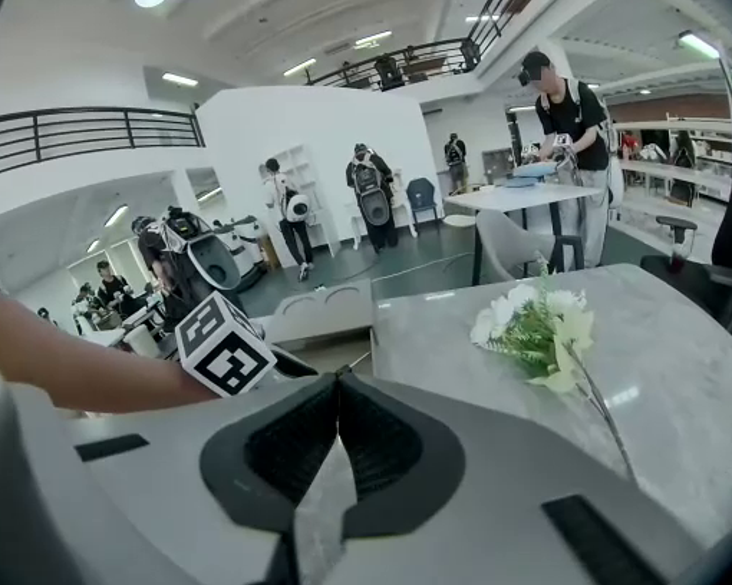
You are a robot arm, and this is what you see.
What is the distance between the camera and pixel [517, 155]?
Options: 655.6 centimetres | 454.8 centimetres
454.8 centimetres

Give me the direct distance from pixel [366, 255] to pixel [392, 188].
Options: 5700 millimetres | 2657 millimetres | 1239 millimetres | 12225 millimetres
1239 millimetres

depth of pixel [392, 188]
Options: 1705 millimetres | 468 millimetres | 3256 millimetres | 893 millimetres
3256 millimetres

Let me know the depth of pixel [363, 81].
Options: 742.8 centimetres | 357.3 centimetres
357.3 centimetres

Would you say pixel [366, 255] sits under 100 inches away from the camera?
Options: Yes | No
No

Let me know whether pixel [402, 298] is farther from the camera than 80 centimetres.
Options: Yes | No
No

